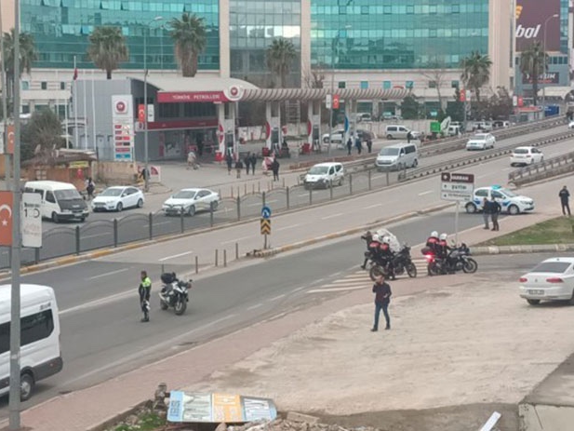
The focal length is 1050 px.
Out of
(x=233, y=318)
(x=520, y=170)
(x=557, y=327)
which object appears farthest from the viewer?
(x=520, y=170)

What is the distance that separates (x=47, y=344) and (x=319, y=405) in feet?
19.3

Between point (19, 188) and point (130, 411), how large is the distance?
4239 mm

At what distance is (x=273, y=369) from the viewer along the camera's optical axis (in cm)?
2118

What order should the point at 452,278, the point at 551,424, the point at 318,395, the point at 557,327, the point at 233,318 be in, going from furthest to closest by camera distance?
the point at 452,278 > the point at 233,318 > the point at 557,327 > the point at 318,395 > the point at 551,424

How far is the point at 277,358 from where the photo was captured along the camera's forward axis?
22.2m

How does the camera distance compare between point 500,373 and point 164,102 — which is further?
point 164,102

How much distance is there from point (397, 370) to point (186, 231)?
2682cm

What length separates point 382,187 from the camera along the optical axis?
203 ft

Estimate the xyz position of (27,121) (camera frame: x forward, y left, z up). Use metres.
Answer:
(73.99, 18.25, 6.61)

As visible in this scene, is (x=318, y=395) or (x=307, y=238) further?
(x=307, y=238)

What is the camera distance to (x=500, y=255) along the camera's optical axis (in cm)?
3910

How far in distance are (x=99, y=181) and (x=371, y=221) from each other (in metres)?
24.0

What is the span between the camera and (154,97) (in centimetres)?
7570

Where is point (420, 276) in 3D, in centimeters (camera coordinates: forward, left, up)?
(3442, -441, -199)

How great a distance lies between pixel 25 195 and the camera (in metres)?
17.9

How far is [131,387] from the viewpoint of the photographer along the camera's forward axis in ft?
65.7

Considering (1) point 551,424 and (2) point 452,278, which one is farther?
(2) point 452,278

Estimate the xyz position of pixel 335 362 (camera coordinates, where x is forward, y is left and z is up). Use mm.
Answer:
(21672, -1002, -3045)

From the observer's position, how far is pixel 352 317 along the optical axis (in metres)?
27.1

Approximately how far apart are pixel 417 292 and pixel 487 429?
1597 centimetres

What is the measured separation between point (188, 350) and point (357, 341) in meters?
3.88

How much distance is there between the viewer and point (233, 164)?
76463 millimetres
